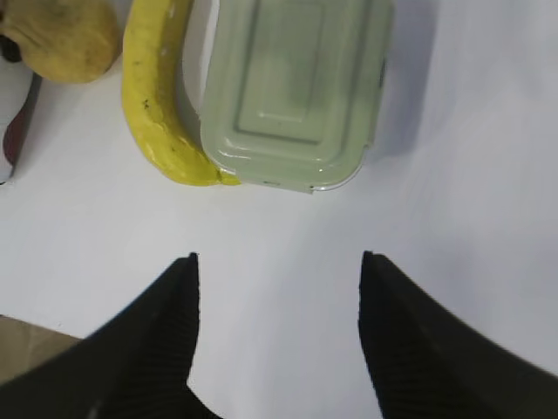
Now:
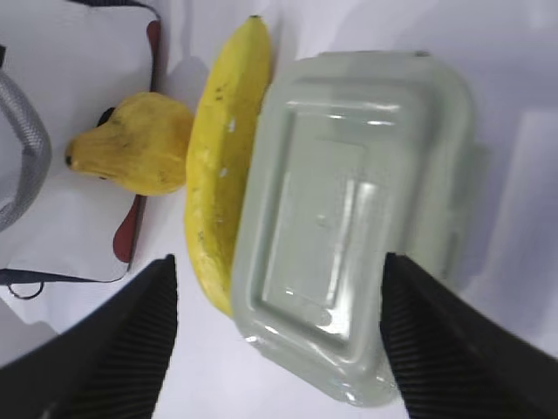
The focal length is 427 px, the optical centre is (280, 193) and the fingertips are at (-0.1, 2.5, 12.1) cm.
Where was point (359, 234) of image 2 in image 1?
[325, 61]
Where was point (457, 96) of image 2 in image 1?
out of view
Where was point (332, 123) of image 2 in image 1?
out of view
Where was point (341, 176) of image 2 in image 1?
[308, 28]
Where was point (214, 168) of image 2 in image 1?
[157, 45]
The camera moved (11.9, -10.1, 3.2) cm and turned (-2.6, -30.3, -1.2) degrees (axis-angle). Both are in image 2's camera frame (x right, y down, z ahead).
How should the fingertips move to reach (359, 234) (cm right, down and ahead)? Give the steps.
Match in image 1: (325, 61)
Lens distortion: small
Corrected for the turn = (325, 61) rotated by (2.6, 30.3, 1.2) degrees = (602, 8)
Parallax in x = 602 - 359 = 243 px
Pixels from centre = 602 - 280 = 322 px
Depth = (focal length * move right - pixels from centre * move ahead) / parallax = (427 * 11.9 - 322 * 3.2) / 243 = (5081.3 - 1030.4) / 243 = 4050.9 / 243 = 16.7 cm
Right of the camera = (x - centre x) * depth / focal length = (359 - 280) * 16.7 / 427 = 3.1 cm
Down from the camera = (y - centre y) * depth / focal length = (234 - 193) * 16.7 / 427 = 1.6 cm
Offset = (right, down, depth) - fingertips = (3.1, 1.6, 16.7) - (-0.1, 2.5, 12.1) = (3.2, -0.9, 4.6) cm
Between the fingers? no
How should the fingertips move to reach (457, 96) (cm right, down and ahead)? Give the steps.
Match in image 1: out of view, so can't triangulate
Depth: about 14.9 cm
Right of the camera = (x - centre x) * depth / focal length = (457 - 280) * 14.9 / 427 = 6.2 cm
Down from the camera = (y - centre y) * depth / focal length = (96 - 193) * 14.9 / 427 = -3.4 cm
Offset = (right, down, depth) - fingertips = (6.2, -3.4, 14.9) - (-0.1, 2.5, 12.1) = (6.3, -5.9, 2.8) cm
Between the fingers? no
